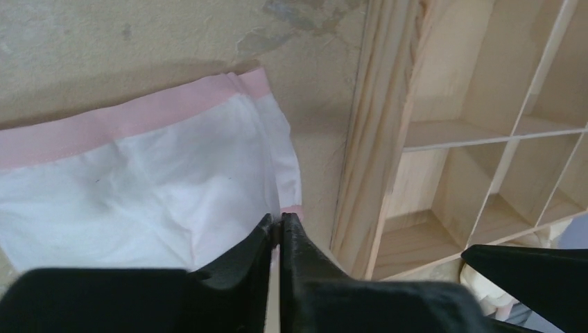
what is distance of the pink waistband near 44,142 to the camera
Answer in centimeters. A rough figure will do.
I'd say 14 centimeters.

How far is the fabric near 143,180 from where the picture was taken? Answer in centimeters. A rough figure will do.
17 centimeters.

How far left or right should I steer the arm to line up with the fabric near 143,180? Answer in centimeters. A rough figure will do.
Something like 8 centimeters to the left.

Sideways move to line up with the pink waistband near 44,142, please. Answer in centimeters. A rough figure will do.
Roughly 11 centimeters to the left.

